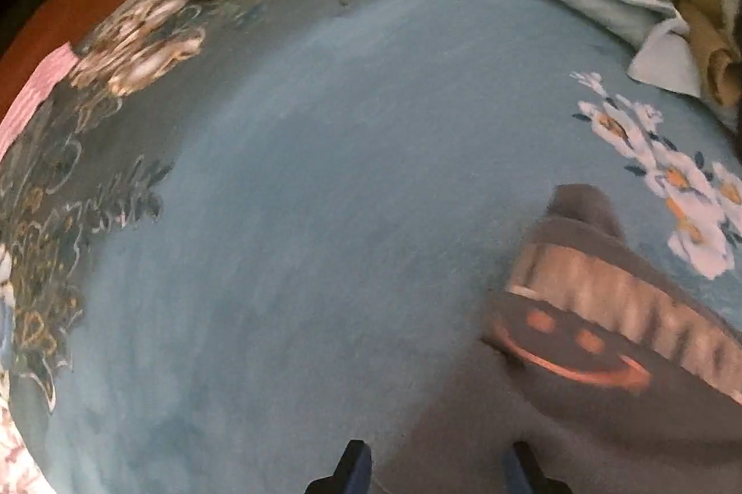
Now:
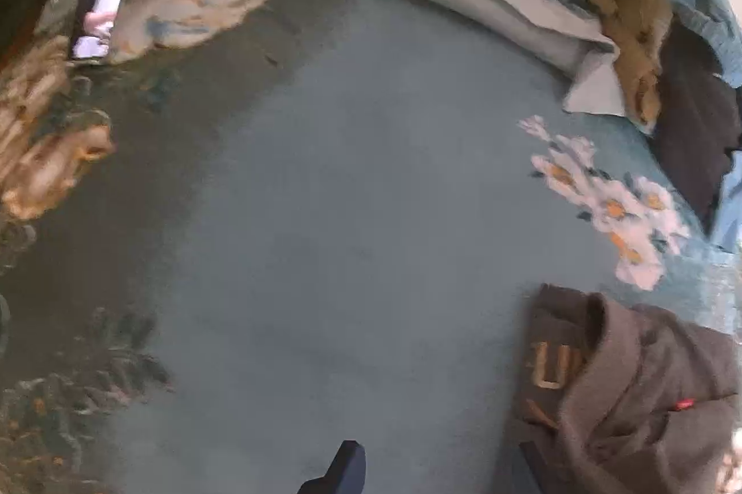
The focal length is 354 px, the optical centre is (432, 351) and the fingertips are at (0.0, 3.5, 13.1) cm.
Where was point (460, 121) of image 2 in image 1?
[507, 61]
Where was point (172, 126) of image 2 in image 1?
[247, 40]
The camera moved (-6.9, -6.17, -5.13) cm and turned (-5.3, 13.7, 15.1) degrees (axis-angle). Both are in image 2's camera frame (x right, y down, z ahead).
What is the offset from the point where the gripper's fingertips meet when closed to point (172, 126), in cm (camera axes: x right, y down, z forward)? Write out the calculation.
Match in image 1: (247, 40)
Lens distortion: too large to triangulate
Estimated depth ≈ 14.9 cm
Right of the camera ≈ -17.3 cm
Down from the camera ≈ -15.0 cm
Offset = (right, down, depth) - fingertips = (-17.3, -15.0, 14.9) - (0.0, 3.5, 13.1) = (-17.3, -18.5, 1.8) cm
Between the fingers? no
